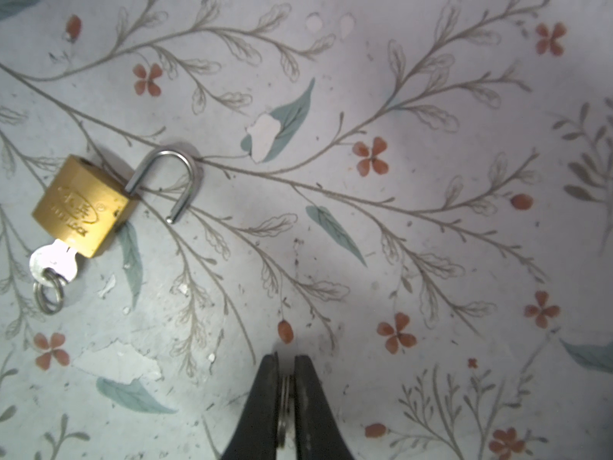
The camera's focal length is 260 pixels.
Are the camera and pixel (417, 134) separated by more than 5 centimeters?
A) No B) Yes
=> B
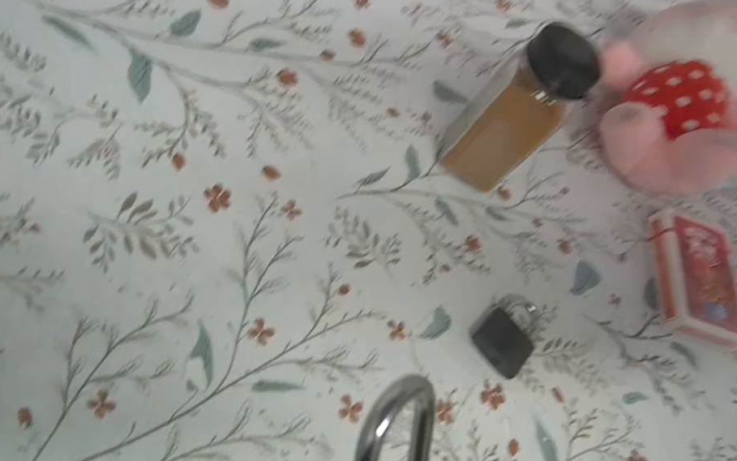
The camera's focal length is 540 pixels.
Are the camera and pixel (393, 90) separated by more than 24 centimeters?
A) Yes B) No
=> A
